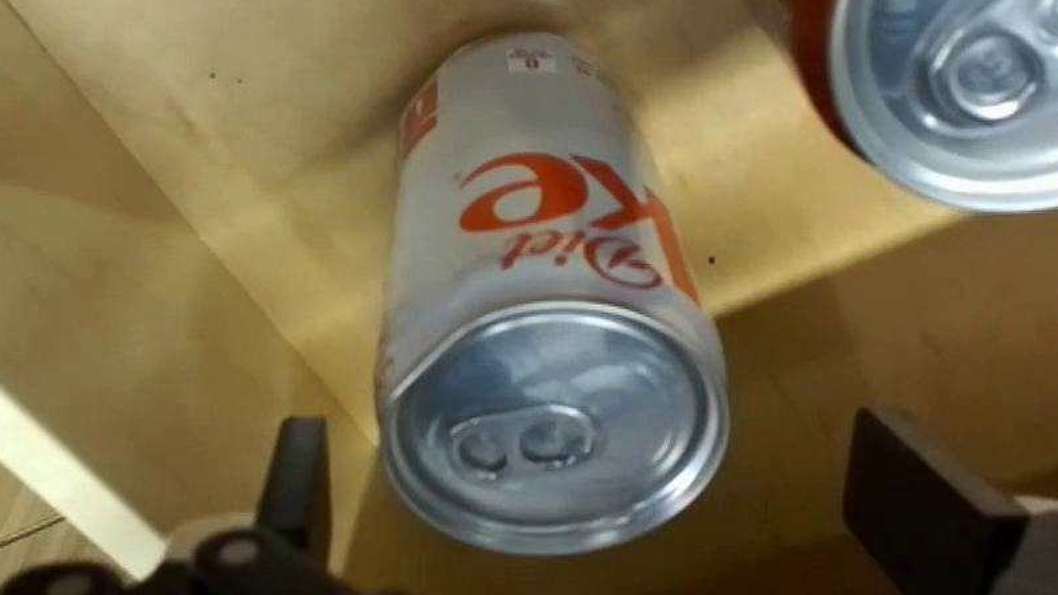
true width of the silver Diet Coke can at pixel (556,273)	5cm.
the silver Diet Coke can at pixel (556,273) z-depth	13cm.
